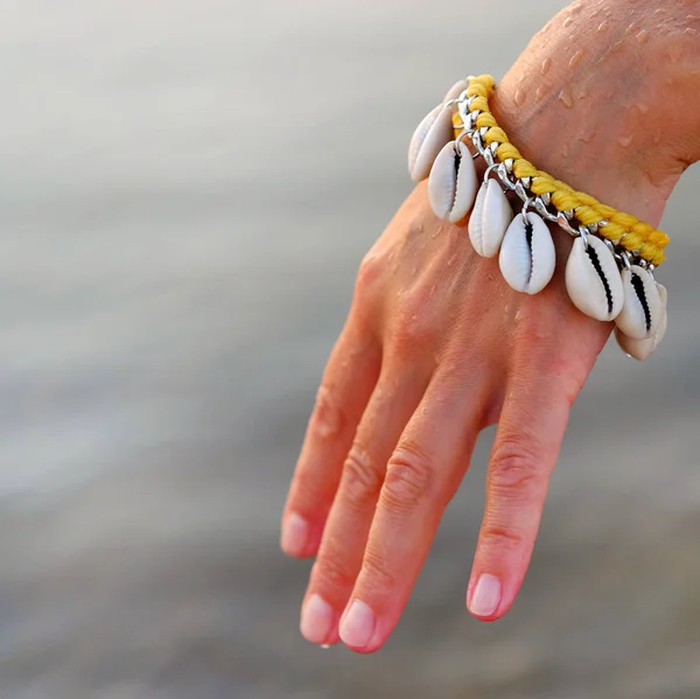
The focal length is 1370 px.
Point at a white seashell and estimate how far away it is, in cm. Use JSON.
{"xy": [594, 279], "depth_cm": 34.3}
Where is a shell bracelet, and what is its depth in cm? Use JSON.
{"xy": [525, 232], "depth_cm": 35.0}
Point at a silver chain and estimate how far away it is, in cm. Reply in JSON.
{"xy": [525, 186], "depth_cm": 35.1}
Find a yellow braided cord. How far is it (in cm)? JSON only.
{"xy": [562, 191], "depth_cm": 34.7}
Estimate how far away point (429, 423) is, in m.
0.362
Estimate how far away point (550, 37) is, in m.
0.368
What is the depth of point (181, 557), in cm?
44.3
